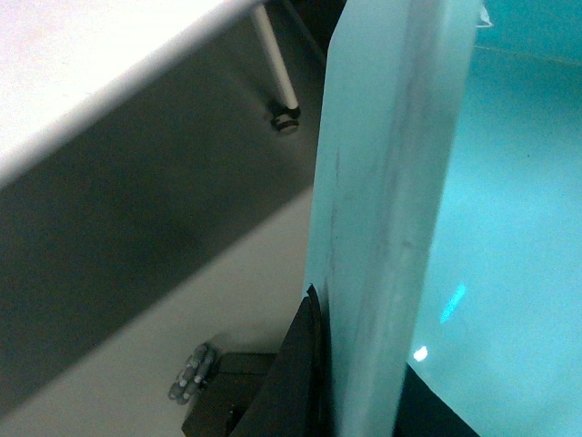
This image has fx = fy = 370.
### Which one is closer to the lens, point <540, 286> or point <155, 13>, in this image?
Point <540, 286>

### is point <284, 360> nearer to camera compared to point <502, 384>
Yes

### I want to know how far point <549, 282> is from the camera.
About 15.4 cm

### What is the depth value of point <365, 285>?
About 6.5 cm

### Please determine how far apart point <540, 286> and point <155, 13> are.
About 30.5 cm

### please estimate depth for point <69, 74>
About 27.2 cm

